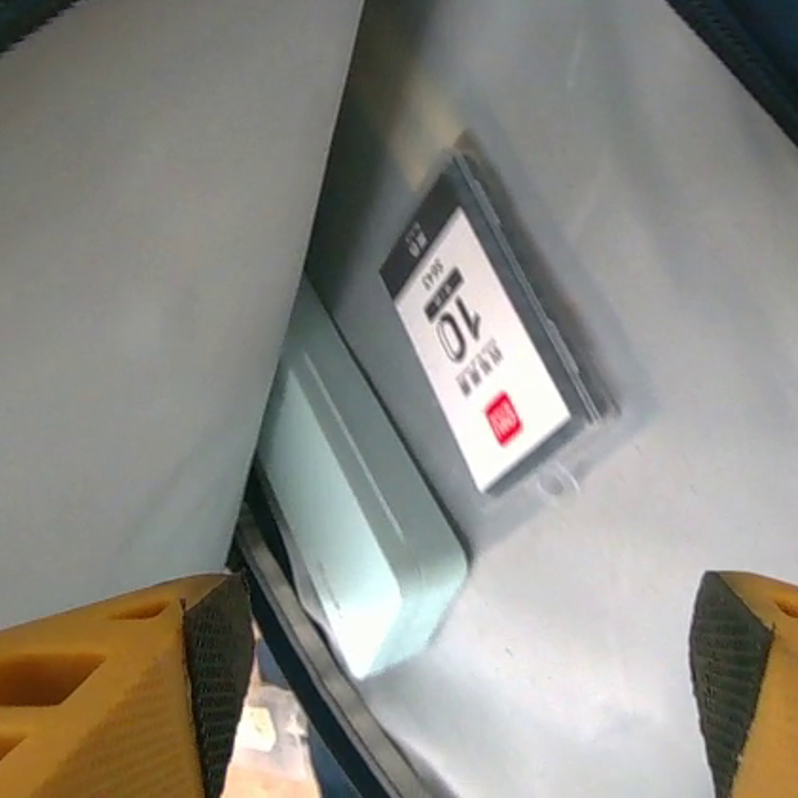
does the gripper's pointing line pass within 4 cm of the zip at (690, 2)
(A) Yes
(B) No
(B)
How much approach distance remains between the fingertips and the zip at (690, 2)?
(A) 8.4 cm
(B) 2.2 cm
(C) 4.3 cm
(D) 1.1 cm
(A)
